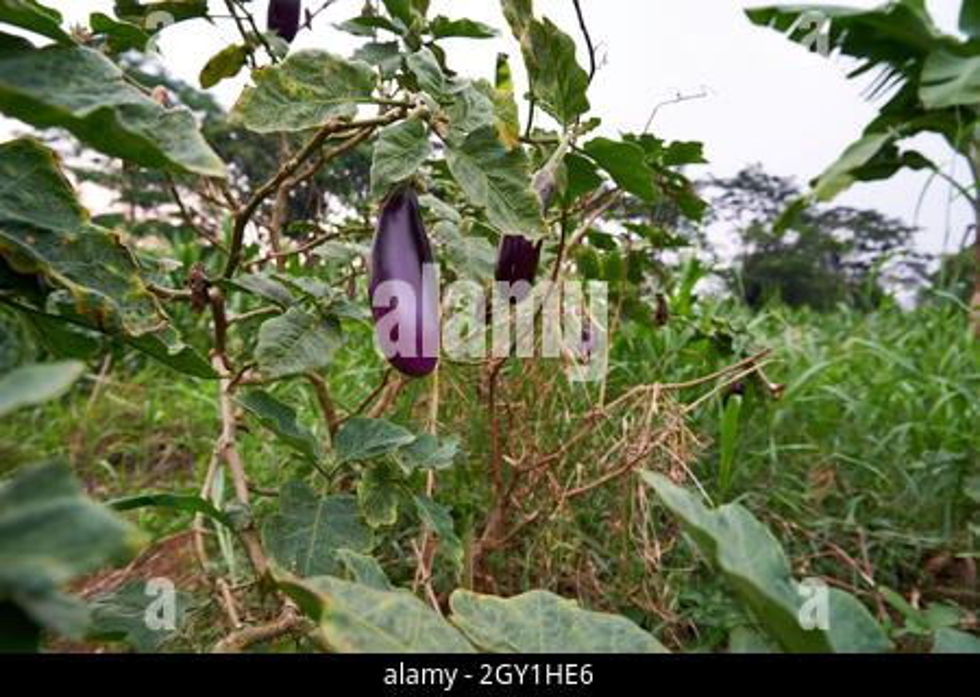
Is the purple eggplant near (x=406, y=288)'s width under 0.07 metres?
Yes
What's the span of the purple eggplant near (x=406, y=288) along its longest direction?
0.147 metres
I want the one farther from the camera, the large green leaf near (x=767, y=578) or the purple eggplant near (x=406, y=288).
The purple eggplant
How far is the fuzzy green leaf near (x=545, y=626) from me, looking through this camera?
0.686 metres
